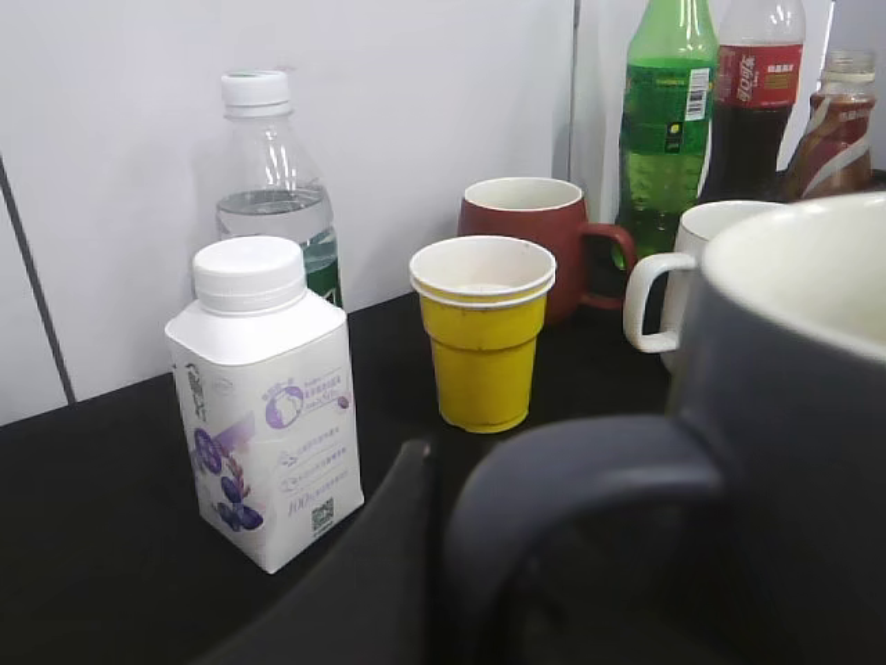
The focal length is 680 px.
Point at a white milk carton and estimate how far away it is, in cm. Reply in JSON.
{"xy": [266, 402], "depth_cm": 24.1}
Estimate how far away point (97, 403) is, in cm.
37.6
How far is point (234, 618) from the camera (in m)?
0.24
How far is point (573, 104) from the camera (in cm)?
55.6
